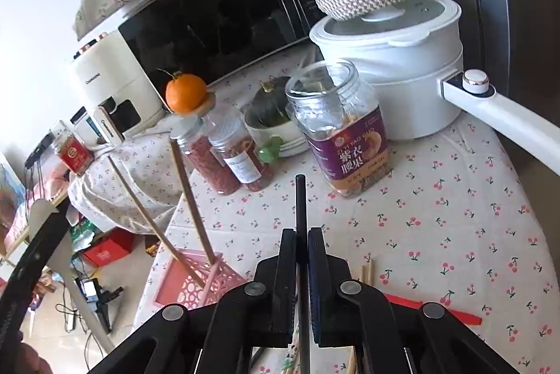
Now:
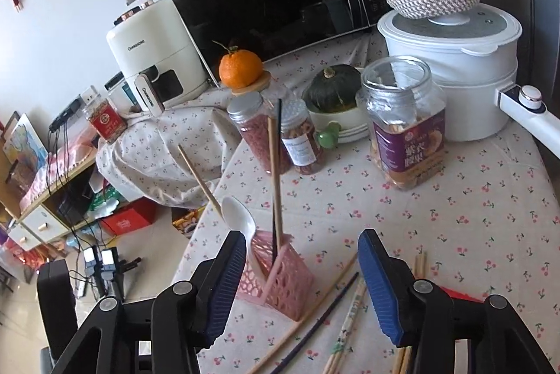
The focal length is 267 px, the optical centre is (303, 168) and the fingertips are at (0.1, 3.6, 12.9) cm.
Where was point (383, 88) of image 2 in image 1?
[306, 95]
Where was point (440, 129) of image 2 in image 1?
[377, 130]
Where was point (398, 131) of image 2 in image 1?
[326, 137]
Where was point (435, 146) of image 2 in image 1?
[375, 148]
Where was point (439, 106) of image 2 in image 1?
[373, 106]
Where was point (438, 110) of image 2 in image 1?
[371, 110]
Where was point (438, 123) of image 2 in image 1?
[373, 124]
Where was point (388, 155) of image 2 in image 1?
[323, 163]
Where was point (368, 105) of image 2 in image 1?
[296, 115]
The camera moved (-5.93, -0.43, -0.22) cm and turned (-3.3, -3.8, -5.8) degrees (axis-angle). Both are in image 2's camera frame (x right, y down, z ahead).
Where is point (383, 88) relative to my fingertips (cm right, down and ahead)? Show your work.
In image 1: (306, 95)
Lens distortion: too large to triangulate
Estimated depth ≈ 27.8 cm
Right of the camera ≈ 8.8 cm
Down from the camera ≈ -8.8 cm
Offset = (right, down, depth) - fingertips = (8.8, -8.8, 27.8) - (0.1, 3.6, 12.9) = (8.7, -12.4, 14.9) cm
Between the fingers? no
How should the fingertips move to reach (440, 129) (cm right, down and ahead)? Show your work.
In image 1: (377, 130)
Lens distortion: too large to triangulate
Estimated depth ≈ 30.9 cm
Right of the camera ≈ 17.7 cm
Down from the camera ≈ -5.0 cm
Offset = (right, down, depth) - fingertips = (17.7, -5.0, 30.9) - (0.1, 3.6, 12.9) = (17.6, -8.6, 18.0) cm
Between the fingers? no
